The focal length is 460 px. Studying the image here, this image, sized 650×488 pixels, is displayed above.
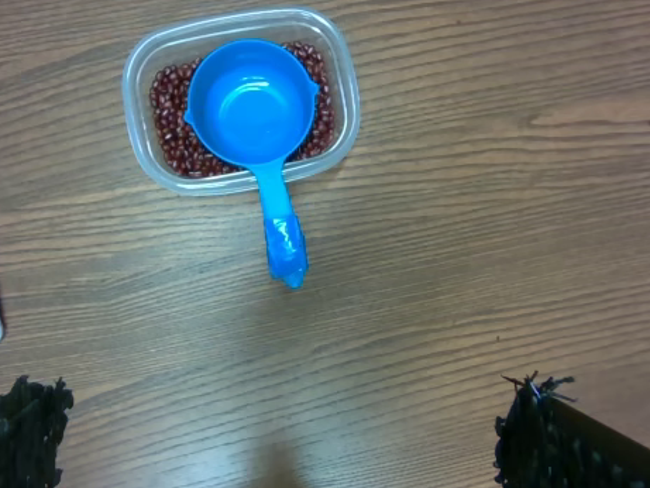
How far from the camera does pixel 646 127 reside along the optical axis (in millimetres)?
426

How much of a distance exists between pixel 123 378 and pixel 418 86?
35.7 centimetres

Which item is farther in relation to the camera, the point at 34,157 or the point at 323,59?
the point at 34,157

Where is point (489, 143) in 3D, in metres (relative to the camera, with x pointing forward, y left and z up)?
(0.409, -0.142, 0.088)

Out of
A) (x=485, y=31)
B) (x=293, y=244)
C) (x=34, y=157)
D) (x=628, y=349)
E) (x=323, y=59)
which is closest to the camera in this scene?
(x=293, y=244)

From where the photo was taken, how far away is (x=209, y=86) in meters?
0.33

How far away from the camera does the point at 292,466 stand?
0.40 meters

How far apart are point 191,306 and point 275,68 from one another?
0.20 metres

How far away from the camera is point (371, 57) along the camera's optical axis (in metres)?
0.39

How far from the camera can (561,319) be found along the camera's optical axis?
42.7 centimetres

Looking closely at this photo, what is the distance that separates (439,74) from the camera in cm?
40.0

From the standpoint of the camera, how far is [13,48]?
0.35 m

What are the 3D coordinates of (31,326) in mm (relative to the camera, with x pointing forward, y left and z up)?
(368, 249, -70)

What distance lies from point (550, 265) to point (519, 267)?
0.094ft

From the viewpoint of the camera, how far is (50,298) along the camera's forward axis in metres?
0.37

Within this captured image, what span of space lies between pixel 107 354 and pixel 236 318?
11.5cm

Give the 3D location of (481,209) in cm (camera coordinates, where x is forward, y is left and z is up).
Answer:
(41.1, -13.6, 3.0)

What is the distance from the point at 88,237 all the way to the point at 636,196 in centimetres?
48.2

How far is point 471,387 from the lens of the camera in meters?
0.42

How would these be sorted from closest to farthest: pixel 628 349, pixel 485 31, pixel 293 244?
pixel 293 244, pixel 485 31, pixel 628 349

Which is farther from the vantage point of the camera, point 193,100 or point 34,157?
point 34,157

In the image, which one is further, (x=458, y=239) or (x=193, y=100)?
(x=458, y=239)

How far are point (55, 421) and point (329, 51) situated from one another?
0.977 ft
